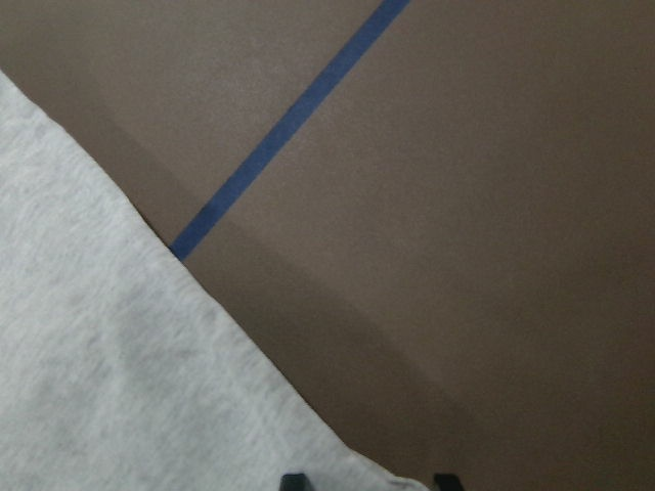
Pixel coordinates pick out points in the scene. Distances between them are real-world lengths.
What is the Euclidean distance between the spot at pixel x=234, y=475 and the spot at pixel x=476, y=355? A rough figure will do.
~0.09 m
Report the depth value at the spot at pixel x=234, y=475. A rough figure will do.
~0.17 m
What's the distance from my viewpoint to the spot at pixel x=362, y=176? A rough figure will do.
~0.19 m
